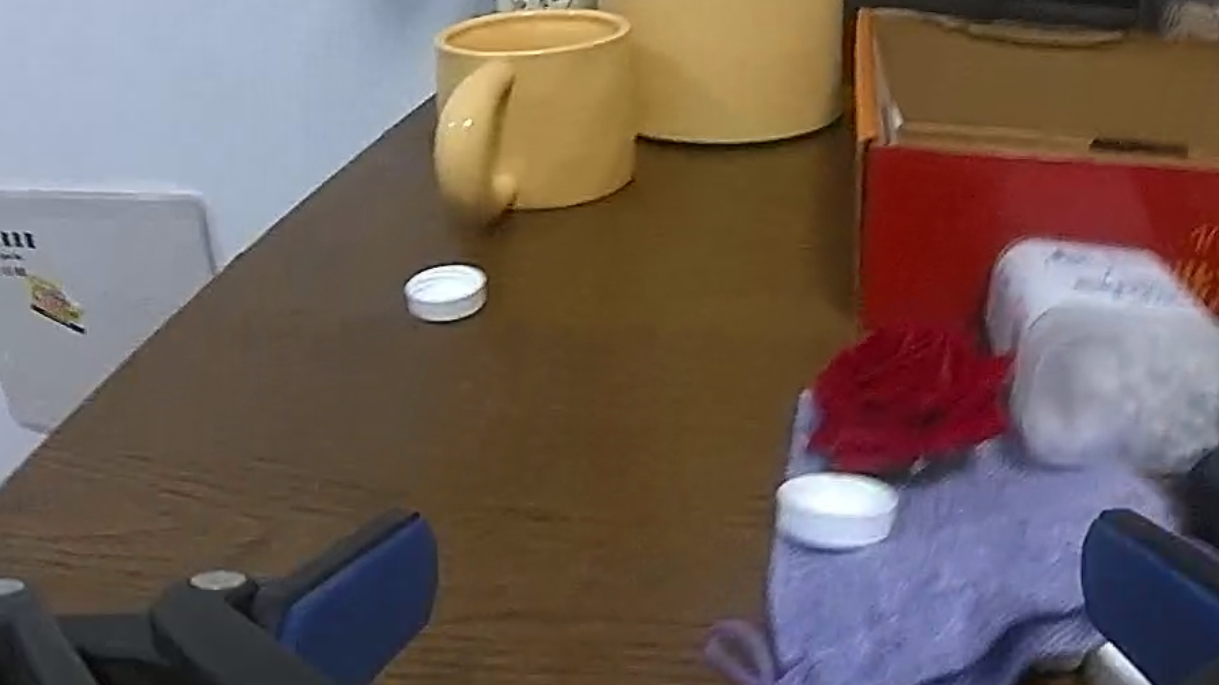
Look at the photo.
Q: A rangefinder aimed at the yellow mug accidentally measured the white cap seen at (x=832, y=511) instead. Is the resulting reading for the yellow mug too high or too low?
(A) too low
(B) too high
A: A
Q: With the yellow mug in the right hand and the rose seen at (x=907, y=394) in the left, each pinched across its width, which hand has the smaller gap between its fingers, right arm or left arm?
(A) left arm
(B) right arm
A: A
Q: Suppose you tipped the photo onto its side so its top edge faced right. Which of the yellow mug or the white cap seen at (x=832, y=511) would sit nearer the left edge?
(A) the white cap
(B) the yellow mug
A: A
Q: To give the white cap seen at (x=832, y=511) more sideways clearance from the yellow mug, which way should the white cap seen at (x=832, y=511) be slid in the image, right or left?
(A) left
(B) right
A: B
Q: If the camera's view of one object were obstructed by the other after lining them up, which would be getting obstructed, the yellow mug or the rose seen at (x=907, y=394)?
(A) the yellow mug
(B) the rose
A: A
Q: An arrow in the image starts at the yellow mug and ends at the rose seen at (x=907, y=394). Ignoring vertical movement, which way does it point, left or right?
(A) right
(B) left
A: A
